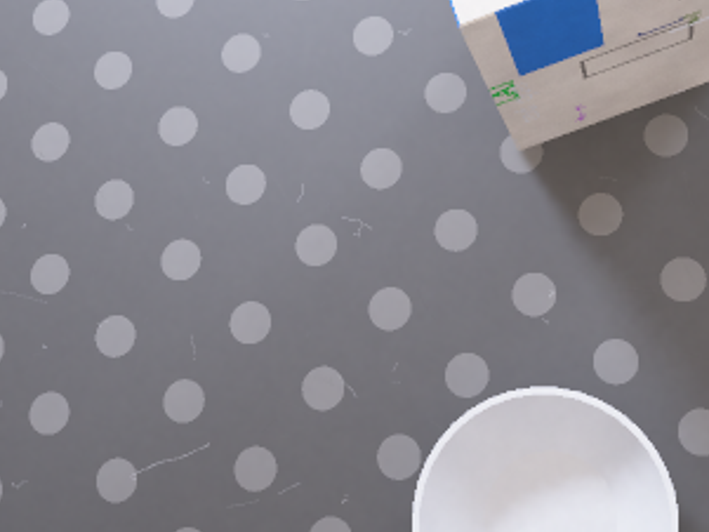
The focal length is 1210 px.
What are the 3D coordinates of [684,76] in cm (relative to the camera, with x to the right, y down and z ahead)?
(15.0, -8.6, 53.9)

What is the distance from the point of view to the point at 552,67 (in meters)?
0.48

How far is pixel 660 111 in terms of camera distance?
56.1 centimetres

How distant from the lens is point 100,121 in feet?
2.08

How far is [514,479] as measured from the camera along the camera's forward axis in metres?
0.55

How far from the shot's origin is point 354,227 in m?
0.59

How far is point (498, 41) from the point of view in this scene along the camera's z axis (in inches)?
17.12

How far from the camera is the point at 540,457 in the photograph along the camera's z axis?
0.55 m

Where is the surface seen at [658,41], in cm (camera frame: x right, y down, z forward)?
(12.4, -9.2, 48.4)

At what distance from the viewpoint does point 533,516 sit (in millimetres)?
543

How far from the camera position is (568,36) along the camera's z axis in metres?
0.45
